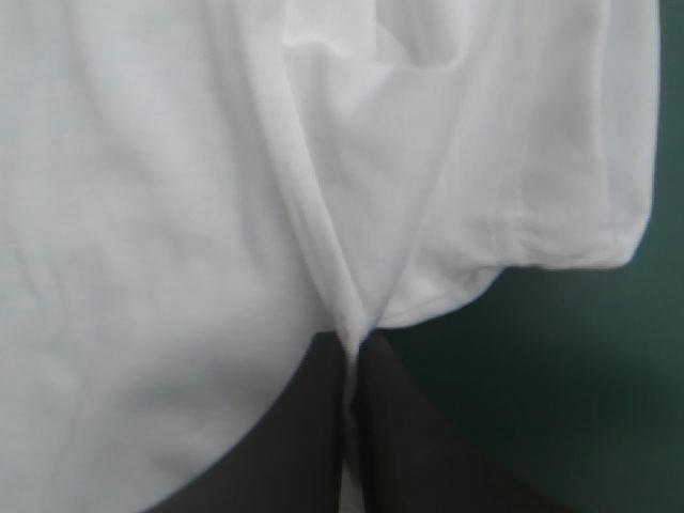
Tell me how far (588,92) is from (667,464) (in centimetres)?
8.8

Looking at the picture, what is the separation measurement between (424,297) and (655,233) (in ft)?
0.177

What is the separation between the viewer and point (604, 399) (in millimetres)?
126

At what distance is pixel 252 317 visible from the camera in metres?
0.132

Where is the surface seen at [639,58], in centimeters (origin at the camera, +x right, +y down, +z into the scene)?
(6.5, -3.8, 11.6)

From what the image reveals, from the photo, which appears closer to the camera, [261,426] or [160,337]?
[261,426]

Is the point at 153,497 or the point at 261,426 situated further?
the point at 153,497

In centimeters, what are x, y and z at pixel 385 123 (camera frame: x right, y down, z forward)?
(1.0, -2.5, 12.0)

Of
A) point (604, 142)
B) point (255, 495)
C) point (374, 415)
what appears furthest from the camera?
point (604, 142)

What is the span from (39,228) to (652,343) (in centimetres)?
15.3

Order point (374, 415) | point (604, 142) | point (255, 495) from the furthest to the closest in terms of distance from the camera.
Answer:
point (604, 142) > point (374, 415) > point (255, 495)

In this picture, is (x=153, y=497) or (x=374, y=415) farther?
(x=153, y=497)

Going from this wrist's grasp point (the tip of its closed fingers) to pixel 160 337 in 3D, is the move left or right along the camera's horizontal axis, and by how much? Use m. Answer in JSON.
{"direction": "left", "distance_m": 0.046}

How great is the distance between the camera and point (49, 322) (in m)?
0.140

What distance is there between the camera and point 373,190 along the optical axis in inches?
4.80

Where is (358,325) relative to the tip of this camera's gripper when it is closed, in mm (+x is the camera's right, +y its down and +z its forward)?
(3, -11, -1)

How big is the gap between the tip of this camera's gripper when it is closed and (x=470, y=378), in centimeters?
3.2

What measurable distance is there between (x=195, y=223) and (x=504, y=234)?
0.075 metres

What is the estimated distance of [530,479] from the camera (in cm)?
12.9

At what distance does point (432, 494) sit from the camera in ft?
0.205

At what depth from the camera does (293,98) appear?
0.125 metres

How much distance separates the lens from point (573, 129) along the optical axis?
11.8cm

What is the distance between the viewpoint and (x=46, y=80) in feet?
0.449

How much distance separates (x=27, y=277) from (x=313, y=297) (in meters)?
0.076

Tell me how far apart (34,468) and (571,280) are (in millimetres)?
149

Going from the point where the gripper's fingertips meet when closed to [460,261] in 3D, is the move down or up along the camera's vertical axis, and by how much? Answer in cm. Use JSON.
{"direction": "up", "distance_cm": 2.5}

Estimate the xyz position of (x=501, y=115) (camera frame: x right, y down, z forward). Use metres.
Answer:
(0.037, -0.027, 0.121)
